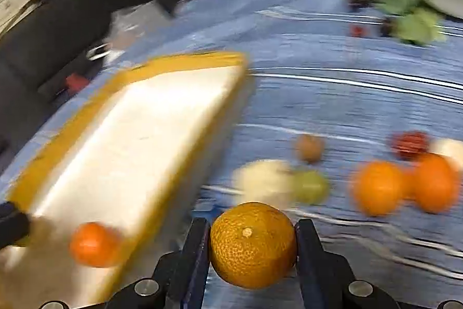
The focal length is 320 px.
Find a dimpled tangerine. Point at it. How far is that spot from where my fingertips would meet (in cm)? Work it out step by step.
Where the fingertips would meet: pixel (250, 232), depth ≈ 12.9 cm
Dimpled tangerine: pixel (253, 245), depth ≈ 10.1 cm
Forward = object depth - fingertip depth = 10.1 - 12.9 = -2.8 cm
Right of the fingertips ≈ 0.0 cm
Down from the fingertips ≈ -0.3 cm
Total distance = sqrt(forward^2 + right^2 + down^2) = sqrt((-2.8)^2 + 0.0^2 + (-0.3)^2) = 2.8 cm
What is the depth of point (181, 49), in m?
0.423
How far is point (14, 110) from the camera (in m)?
0.829
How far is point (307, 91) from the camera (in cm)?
29.6
